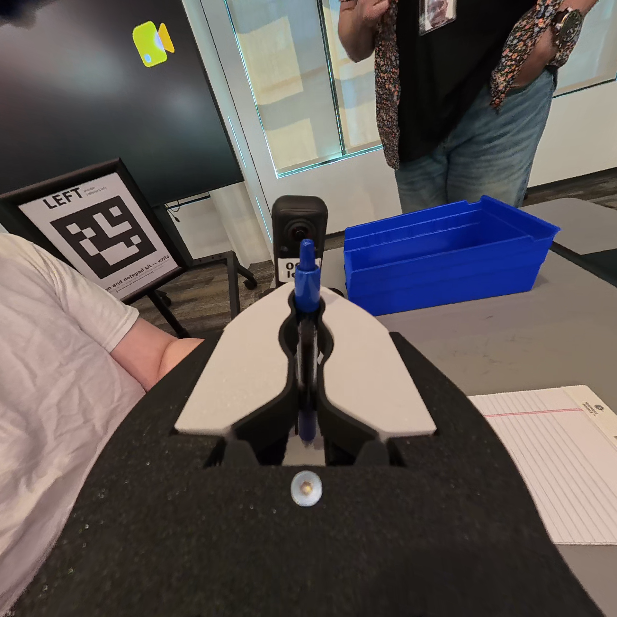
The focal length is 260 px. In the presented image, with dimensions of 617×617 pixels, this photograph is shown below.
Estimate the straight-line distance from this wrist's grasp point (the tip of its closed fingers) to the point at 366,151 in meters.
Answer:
2.850

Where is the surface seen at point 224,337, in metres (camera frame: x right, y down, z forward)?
(-0.029, 0.010, 0.090)

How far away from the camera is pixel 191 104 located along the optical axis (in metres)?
1.319

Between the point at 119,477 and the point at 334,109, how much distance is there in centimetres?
297.7

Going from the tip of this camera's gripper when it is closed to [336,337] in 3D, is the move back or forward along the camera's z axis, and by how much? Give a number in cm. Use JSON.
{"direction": "back", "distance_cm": 5.1}

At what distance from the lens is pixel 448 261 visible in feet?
1.227

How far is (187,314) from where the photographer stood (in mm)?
2334

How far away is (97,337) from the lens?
14.20 inches

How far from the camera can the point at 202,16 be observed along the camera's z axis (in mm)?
2029

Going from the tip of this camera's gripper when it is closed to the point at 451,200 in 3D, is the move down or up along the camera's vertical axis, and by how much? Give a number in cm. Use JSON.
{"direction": "up", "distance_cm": 34.6}

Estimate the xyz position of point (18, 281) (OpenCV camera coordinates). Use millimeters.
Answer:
(-339, -31, 303)

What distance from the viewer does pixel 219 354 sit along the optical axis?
83mm

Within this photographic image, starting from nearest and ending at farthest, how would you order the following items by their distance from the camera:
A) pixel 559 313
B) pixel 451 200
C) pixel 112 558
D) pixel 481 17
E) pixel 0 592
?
1. pixel 112 558
2. pixel 0 592
3. pixel 559 313
4. pixel 481 17
5. pixel 451 200

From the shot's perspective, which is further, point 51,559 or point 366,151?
point 366,151

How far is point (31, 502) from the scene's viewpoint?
0.825 ft

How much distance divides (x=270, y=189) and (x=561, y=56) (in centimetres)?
247.2

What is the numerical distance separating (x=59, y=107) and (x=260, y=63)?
5.380 feet

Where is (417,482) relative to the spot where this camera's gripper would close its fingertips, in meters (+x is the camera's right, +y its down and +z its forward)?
(0.022, 0.044, -0.093)

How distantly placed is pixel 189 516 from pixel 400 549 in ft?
0.117

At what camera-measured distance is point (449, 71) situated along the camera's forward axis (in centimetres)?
61.2

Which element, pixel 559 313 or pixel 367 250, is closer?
pixel 559 313

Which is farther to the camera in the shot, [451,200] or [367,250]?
[451,200]

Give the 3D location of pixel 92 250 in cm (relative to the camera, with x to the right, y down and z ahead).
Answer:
(-51.9, -13.9, 62.2)

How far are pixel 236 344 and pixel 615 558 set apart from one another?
297mm

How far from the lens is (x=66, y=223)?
0.576 m

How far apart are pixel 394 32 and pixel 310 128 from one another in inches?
82.93

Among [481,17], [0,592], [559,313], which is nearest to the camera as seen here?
[0,592]
